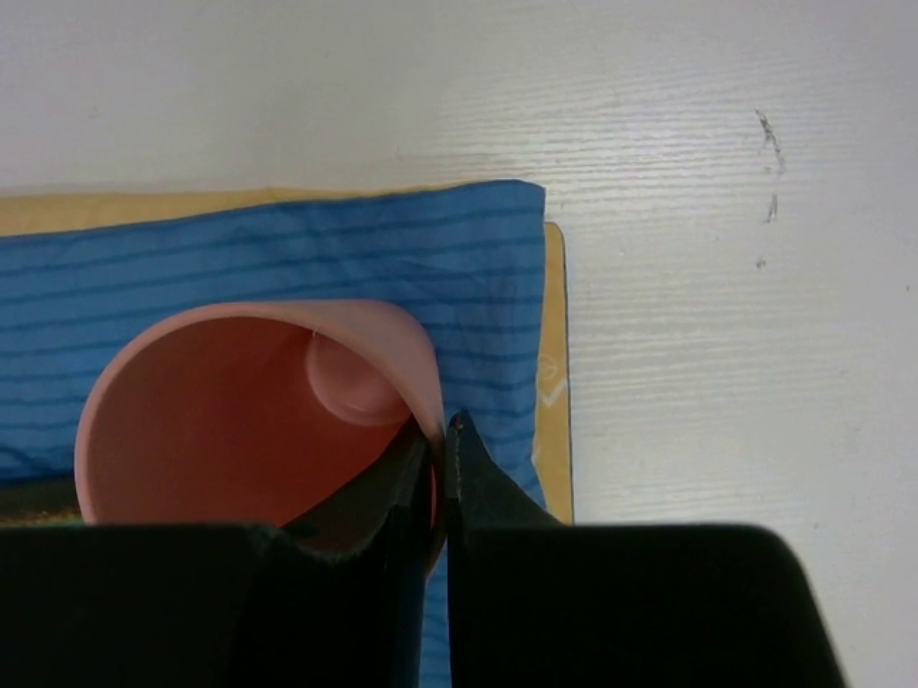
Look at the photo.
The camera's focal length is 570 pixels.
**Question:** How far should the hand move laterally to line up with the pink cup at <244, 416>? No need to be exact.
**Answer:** Left 6 cm

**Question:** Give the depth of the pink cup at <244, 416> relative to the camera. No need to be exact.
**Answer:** 18 cm

